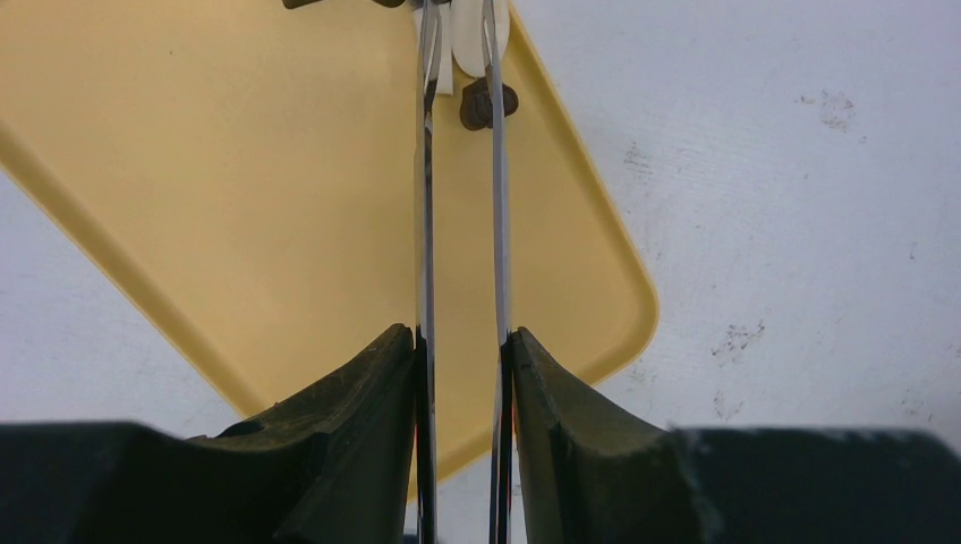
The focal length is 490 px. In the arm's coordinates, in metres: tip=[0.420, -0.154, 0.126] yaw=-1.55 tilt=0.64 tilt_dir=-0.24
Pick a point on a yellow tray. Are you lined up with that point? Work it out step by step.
Yellow tray: pixel (227, 193)
Spot straight below the gripper: (428, 252)
Error right in the picture: about -0.095 m
Error up in the picture: about 0.032 m
Picture right, in the arm's axes = (cos(yaw), sin(yaw)) = (cos(-1.55), sin(-1.55)) = (0.021, -1.000)
Picture up, in the arm's axes = (-sin(yaw), cos(yaw)) = (1.000, 0.021)
Move = error right * picture right + error up * picture up = -0.095 * (0.021, -1.000) + 0.032 * (1.000, 0.021) = (0.030, 0.096) m
Goal = tip + move = (0.420, -0.154) + (0.030, 0.096) = (0.450, -0.058) m
Distance to move = sqrt(0.030^2 + 0.096^2) = 0.101 m
Lined up (within 0.02 m)? 0.101 >= 0.02, so no
